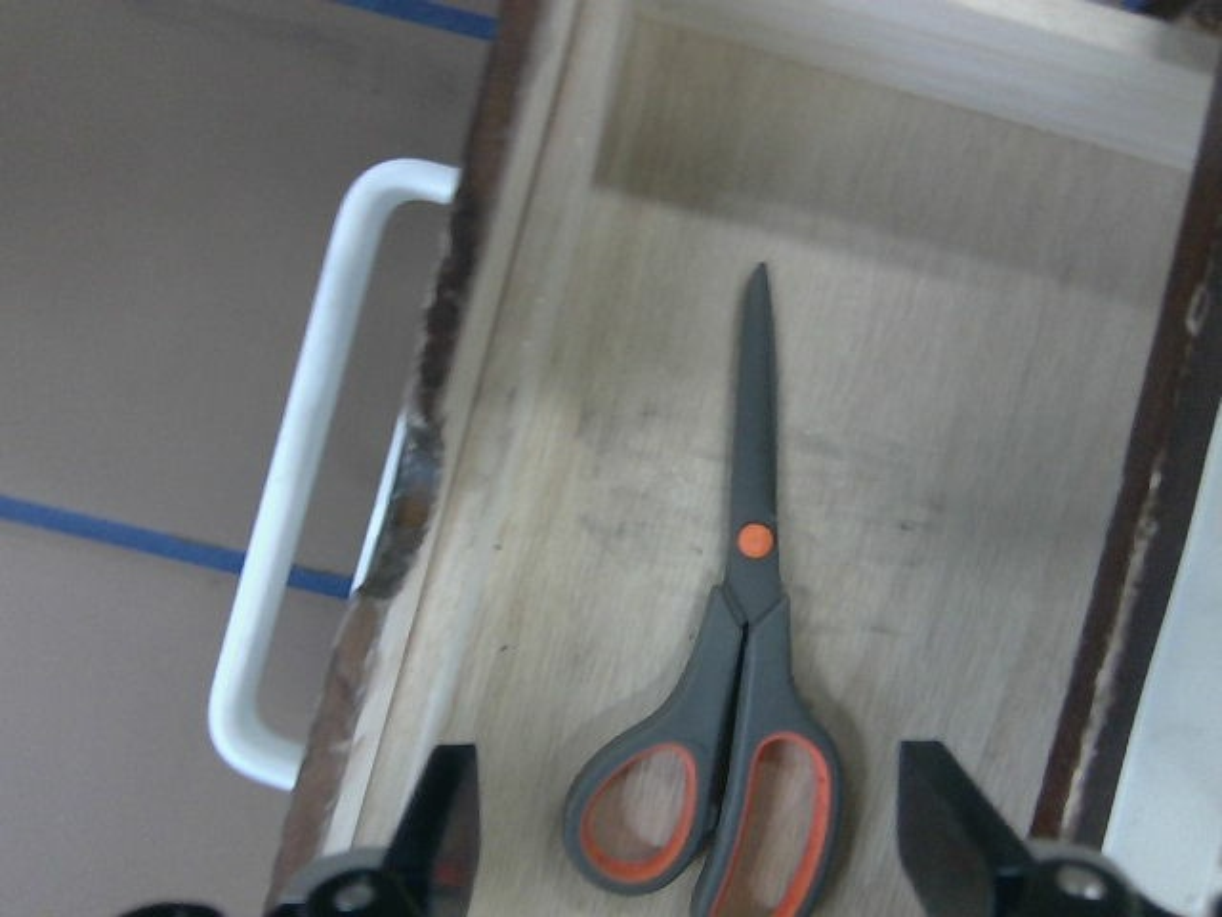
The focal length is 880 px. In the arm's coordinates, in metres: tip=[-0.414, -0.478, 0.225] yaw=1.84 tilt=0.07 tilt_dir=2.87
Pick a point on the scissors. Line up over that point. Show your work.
Scissors: at (732, 721)
Spot straight below the gripper: (646, 638)
Error right in the image ~ 0.025 m
Error up in the image ~ -0.022 m
Image right, in the arm's axes = (cos(yaw), sin(yaw)) = (cos(1.84), sin(1.84)) = (-0.266, 0.964)
Image up, in the arm's axes = (-sin(yaw), cos(yaw)) = (-0.964, -0.266)
Move = error right * image right + error up * image up = 0.025 * (-0.266, 0.964) + (-0.022) * (-0.964, -0.266) = (0.015, 0.030) m
Goal = tip + move = (-0.414, -0.478) + (0.015, 0.030) = (-0.399, -0.448) m
Distance to move = sqrt(0.015**2 + 0.030**2) = 0.034 m
Lined up already (within 0.02 m)? 0.034 >= 0.02, so no
